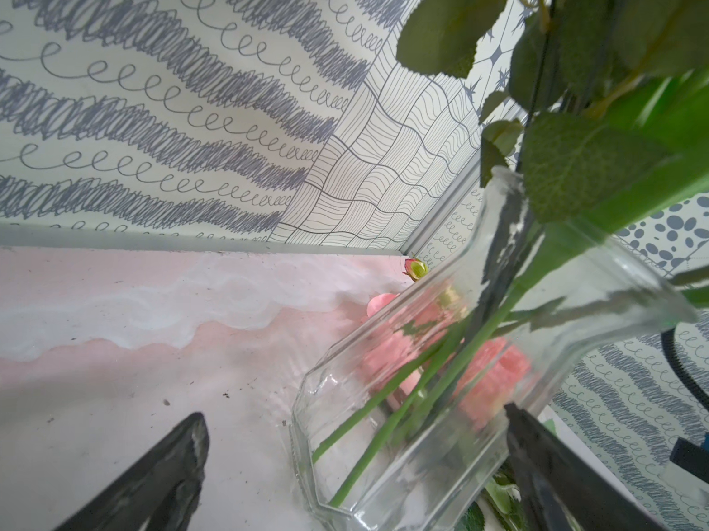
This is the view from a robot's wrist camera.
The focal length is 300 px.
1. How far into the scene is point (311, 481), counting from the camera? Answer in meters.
About 0.173 meters.
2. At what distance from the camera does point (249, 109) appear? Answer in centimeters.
About 23.9 centimeters.
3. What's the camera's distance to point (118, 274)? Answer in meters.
About 0.195 meters.
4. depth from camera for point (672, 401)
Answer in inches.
About 18.3 inches.
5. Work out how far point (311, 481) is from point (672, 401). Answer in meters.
About 0.596 meters.
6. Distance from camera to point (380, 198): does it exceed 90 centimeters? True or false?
False.
